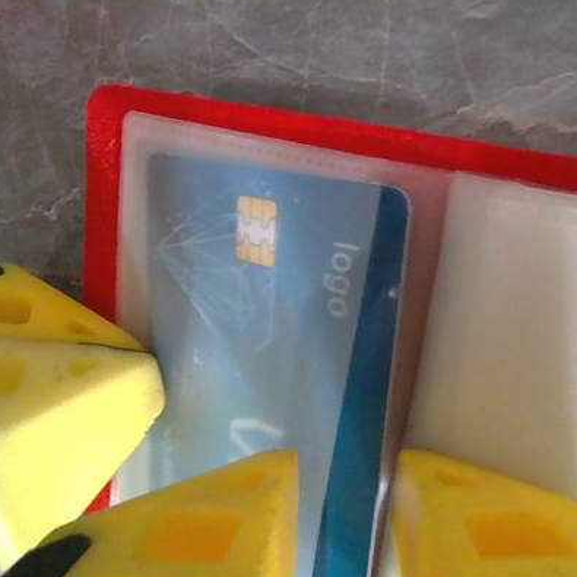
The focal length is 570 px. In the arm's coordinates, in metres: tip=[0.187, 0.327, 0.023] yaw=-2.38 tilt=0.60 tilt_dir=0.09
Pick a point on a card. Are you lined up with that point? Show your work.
Card: pixel (275, 269)
Going straight down, the gripper lands at: (352, 475)
Gap right in the image ≈ -0.012 m
Gap up in the image ≈ 0.034 m
Image right, in the arm's axes = (cos(yaw), sin(yaw)) = (cos(-2.38), sin(-2.38)) = (-0.724, -0.690)
Image up, in the arm's axes = (-sin(yaw), cos(yaw)) = (0.690, -0.724)
Move = gap right * image right + gap up * image up = -0.012 * (-0.724, -0.690) + 0.034 * (0.690, -0.724) = (0.032, -0.016) m
Target = tip + move = (0.187, 0.327) + (0.032, -0.016) = (0.219, 0.311) m
Length of the move = sqrt(0.032^2 + (-0.016)^2) = 0.036 m
Lined up (within 0.02 m)? 0.036 >= 0.02, so no
